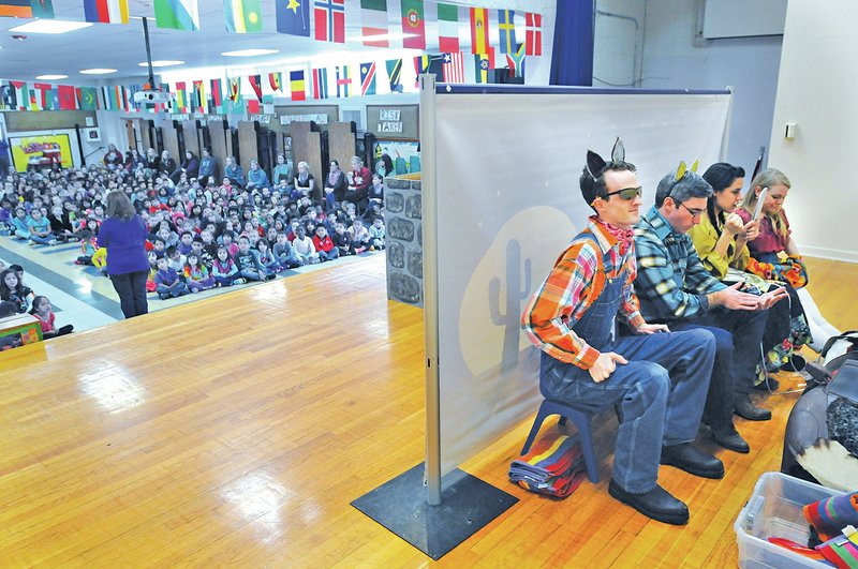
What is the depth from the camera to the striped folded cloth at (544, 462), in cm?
235.7
